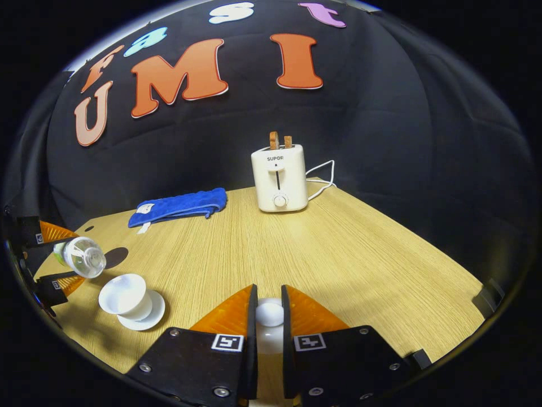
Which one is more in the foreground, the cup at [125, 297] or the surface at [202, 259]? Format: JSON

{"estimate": "cup at [125, 297]"}

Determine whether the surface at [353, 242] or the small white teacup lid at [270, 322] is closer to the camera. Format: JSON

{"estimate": "small white teacup lid at [270, 322]"}

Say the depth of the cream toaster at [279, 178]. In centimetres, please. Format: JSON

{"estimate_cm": 41.9}

